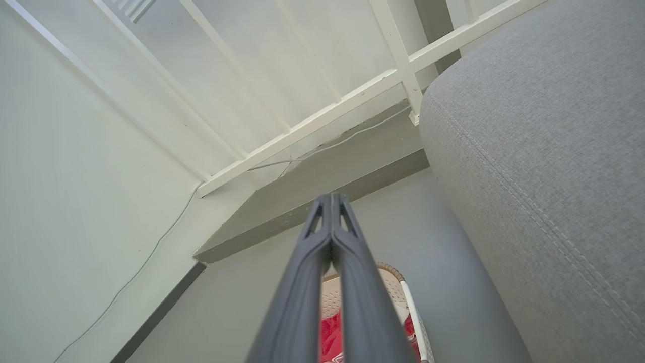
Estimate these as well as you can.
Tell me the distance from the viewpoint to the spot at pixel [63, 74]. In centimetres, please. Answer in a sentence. The camera sees the spot at pixel [63, 74] at a depth of 68.6 centimetres.
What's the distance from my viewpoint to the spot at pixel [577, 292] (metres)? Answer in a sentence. From the viewpoint of this photo, the spot at pixel [577, 292] is 0.155 metres away.
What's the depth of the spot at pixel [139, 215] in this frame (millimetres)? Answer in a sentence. From where the picture was taken, the spot at pixel [139, 215] is about 855 millimetres away.
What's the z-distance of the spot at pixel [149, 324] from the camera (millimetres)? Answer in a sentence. The estimated depth of the spot at pixel [149, 324] from the camera is 917 millimetres.
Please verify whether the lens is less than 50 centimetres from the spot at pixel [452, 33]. no
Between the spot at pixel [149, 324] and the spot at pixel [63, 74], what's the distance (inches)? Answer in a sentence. The spot at pixel [63, 74] lies at a distance from the spot at pixel [149, 324] of about 35.6 inches.
